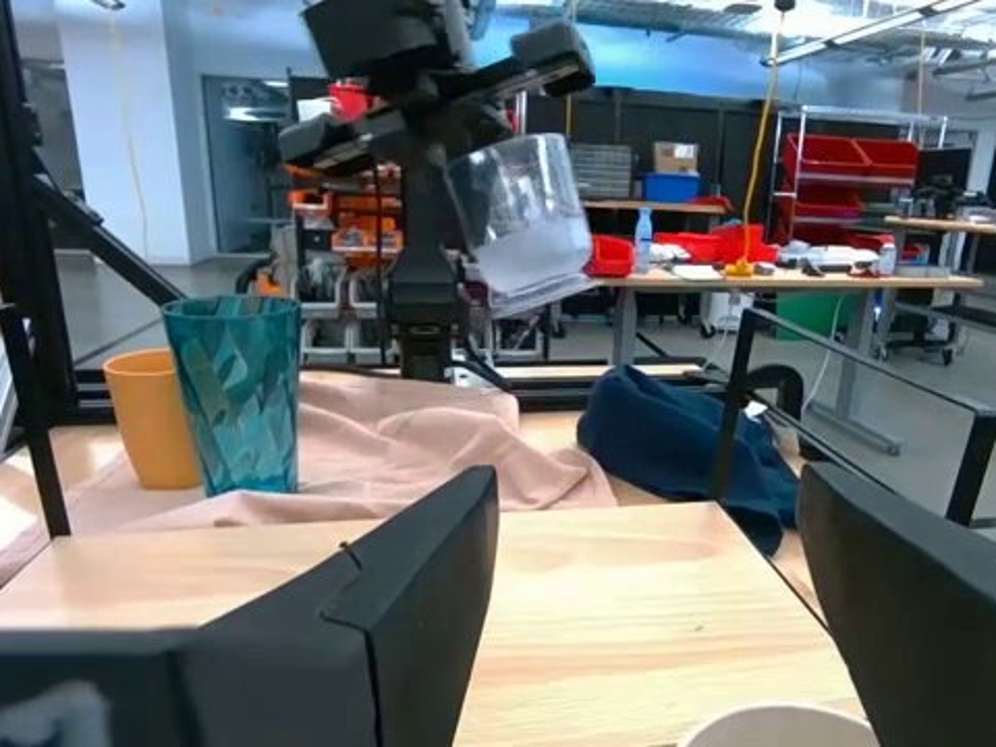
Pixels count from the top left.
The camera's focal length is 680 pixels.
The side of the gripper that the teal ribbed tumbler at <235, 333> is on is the left.
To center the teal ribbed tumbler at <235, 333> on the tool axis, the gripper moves 0.241 meters to the left and 0.072 meters down.
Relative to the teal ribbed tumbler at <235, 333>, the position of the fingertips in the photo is lower.
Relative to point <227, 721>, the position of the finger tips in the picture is higher.
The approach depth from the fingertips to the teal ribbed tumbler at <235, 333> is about 0.331 meters.
